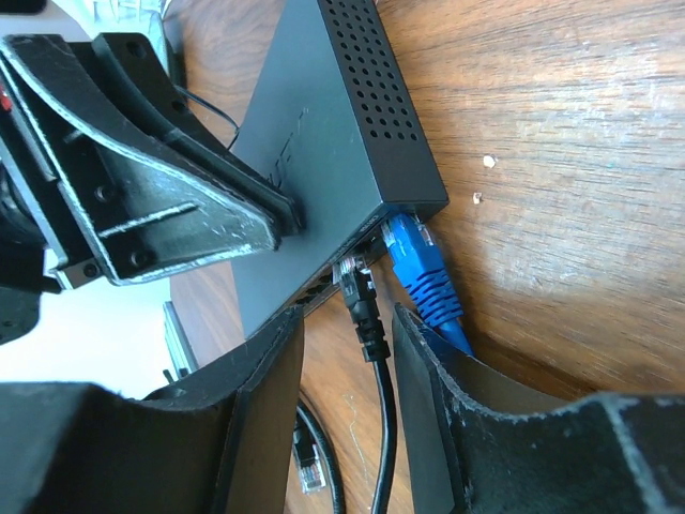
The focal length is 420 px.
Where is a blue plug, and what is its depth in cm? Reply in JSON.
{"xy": [417, 262], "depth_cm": 12.2}
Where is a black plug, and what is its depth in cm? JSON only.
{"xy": [362, 289], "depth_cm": 14.8}
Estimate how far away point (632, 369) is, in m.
0.087
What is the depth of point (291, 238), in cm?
17.2
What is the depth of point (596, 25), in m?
0.088
